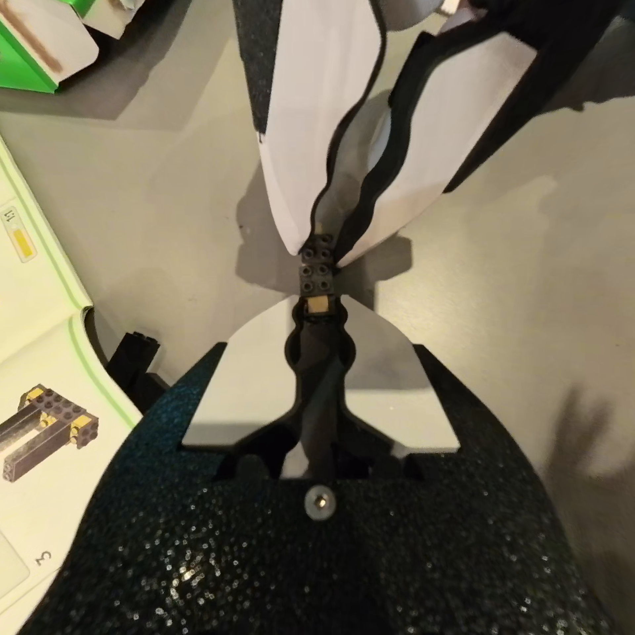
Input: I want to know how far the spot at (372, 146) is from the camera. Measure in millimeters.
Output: 174
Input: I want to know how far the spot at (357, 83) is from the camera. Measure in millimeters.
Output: 75
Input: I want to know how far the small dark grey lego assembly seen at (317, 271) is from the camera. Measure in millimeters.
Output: 130
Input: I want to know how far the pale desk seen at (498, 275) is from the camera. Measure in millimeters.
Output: 147
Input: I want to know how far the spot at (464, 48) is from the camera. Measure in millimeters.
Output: 71
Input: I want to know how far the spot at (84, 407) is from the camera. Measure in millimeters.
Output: 124
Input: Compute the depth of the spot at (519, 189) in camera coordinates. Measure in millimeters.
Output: 161
